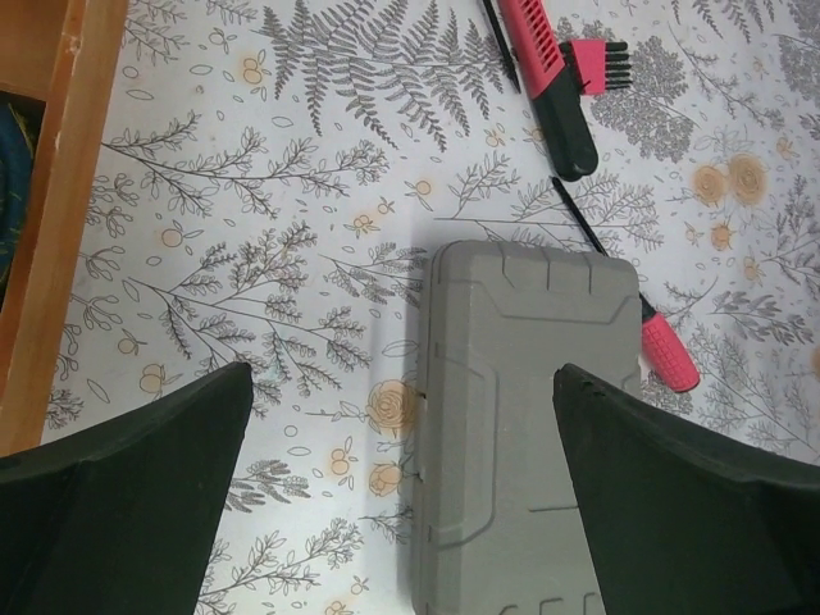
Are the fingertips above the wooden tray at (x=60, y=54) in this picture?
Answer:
No.
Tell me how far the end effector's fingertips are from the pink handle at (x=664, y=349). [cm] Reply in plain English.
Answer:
The fingertips are 22.9 cm from the pink handle at (x=664, y=349).
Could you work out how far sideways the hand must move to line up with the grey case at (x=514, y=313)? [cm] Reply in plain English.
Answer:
Best guess: 5.4 cm right.
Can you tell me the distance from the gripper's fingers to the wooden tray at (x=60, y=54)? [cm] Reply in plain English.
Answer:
I estimate 17.6 cm.
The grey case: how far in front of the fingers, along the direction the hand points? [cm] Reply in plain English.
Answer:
Estimated 7.5 cm.
